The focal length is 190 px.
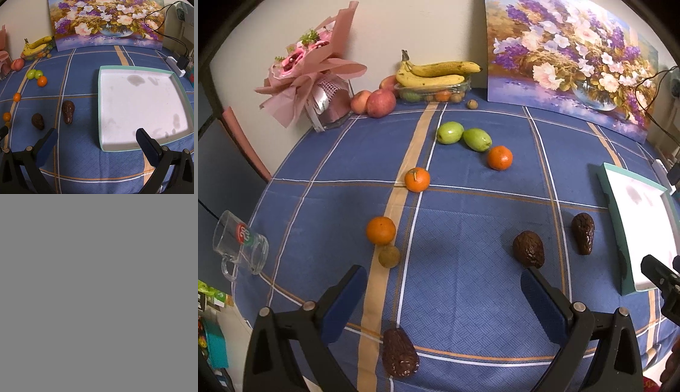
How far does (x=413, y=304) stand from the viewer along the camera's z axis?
7.29 inches

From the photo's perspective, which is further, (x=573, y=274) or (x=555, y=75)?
(x=555, y=75)

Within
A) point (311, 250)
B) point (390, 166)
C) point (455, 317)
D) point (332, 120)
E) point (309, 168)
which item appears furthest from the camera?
point (332, 120)

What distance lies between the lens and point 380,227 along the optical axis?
0.209 m

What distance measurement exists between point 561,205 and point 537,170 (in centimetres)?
7.1

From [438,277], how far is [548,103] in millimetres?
478

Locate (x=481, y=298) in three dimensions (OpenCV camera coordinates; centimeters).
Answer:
(4.3, 9.4, 18.3)

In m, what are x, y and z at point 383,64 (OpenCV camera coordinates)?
(-0.176, -0.440, 0.404)

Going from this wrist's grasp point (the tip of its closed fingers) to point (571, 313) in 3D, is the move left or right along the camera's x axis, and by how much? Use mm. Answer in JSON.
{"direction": "right", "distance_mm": 57}

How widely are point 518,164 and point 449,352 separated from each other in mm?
281

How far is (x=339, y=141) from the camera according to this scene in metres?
0.368

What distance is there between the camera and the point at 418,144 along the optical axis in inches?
12.71

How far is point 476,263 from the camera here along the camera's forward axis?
205 millimetres

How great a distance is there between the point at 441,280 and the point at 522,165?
216 millimetres

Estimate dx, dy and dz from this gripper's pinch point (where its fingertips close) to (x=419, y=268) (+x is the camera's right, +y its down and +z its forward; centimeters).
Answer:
(-2.6, 3.1, 7.7)

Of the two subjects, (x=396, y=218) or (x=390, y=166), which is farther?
(x=390, y=166)

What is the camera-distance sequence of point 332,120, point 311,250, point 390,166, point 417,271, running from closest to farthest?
point 417,271 → point 311,250 → point 390,166 → point 332,120

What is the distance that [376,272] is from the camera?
0.679ft

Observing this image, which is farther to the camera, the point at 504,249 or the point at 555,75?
the point at 555,75

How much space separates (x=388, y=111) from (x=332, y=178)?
0.216 meters

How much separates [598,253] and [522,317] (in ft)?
0.476

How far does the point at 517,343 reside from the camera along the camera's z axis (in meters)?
0.150

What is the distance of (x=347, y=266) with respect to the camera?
0.213 m

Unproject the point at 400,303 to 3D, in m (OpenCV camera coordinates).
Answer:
(-0.047, 0.104, 0.186)

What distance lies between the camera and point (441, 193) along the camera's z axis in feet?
0.851

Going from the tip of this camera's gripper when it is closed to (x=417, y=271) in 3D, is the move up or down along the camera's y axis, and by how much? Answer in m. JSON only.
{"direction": "down", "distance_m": 0.034}

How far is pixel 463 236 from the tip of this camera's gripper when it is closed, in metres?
0.097
